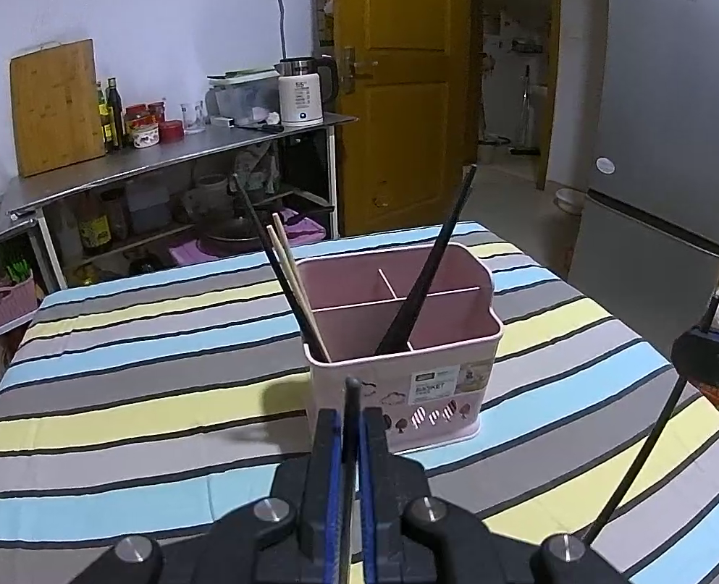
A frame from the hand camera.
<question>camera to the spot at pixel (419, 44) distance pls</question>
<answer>67.5in</answer>
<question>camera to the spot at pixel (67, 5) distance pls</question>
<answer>41.5in</answer>
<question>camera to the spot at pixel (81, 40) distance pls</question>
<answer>44.0in</answer>
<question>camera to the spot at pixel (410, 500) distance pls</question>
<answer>3.3in</answer>
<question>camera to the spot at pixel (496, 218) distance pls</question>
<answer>101.8in</answer>
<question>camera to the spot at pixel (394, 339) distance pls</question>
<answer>12.9in</answer>
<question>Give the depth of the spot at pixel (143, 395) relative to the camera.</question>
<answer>15.7in</answer>
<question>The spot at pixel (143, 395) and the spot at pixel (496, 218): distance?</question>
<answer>97.7in</answer>
